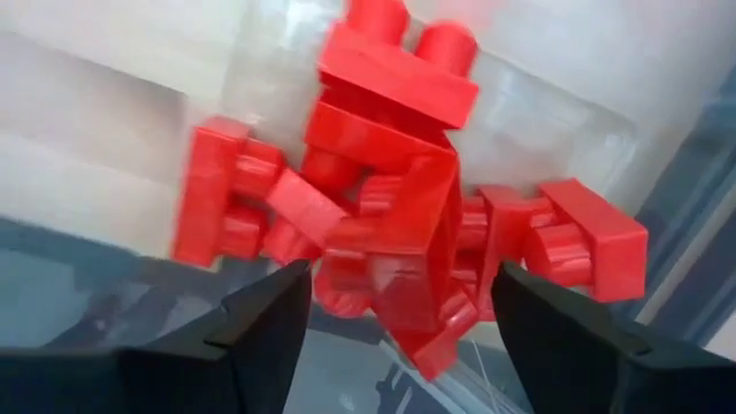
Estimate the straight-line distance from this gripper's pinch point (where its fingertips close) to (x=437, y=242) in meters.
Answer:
0.02

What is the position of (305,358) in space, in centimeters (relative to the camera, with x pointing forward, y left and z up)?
(23.6, 4.1, -9.4)

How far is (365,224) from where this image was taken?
0.14 metres

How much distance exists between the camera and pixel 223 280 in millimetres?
214

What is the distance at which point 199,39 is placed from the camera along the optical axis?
16.9cm

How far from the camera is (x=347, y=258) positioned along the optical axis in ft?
0.41

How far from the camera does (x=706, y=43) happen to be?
185mm

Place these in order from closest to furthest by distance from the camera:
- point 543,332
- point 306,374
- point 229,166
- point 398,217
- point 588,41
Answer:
1. point 543,332
2. point 398,217
3. point 229,166
4. point 588,41
5. point 306,374

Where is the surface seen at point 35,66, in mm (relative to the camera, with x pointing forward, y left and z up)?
(168, 153, 65)

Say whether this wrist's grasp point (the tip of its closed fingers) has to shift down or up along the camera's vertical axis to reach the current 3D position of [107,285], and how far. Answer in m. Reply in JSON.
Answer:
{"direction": "down", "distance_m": 0.026}

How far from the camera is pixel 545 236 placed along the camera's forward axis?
15.3cm

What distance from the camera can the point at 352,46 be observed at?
14.0 cm

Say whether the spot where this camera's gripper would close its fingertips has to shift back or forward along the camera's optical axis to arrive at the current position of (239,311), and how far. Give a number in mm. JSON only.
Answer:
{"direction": "back", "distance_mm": 39}

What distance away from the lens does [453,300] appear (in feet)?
0.56

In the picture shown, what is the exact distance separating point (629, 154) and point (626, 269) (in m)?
0.09

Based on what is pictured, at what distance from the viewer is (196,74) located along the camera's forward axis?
0.571 feet

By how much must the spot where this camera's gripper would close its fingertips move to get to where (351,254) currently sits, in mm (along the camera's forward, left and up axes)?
(16, 17, 3)

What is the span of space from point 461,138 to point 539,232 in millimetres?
65

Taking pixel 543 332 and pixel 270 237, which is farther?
pixel 270 237

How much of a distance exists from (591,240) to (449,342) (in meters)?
0.07

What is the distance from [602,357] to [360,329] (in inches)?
7.11

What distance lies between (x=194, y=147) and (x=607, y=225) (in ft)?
0.55

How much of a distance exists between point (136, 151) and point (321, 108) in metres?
0.10

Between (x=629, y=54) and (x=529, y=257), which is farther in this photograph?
(x=629, y=54)

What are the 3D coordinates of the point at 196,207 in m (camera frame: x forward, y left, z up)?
(0.160, 0.075, 0.001)

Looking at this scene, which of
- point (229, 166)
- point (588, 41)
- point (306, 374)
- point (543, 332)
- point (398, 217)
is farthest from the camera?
point (306, 374)
